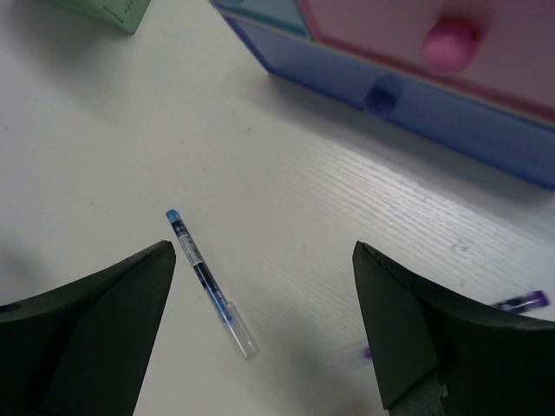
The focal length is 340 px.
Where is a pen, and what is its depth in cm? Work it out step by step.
Location: (231, 321)
Edge pixels: (168, 211), (252, 356)
Apparent span = √((252 - 168)² + (356 - 211)²) = 168 px
Actual span ≈ 14.3 cm
Depth = focal length · actual span / apparent span = 340 · 14.3 / 168 = 28.9 cm
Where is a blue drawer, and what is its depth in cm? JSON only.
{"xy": [517, 145], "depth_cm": 17.3}
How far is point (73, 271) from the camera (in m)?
0.349
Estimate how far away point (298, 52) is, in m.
0.211
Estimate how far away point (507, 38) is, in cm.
10.9
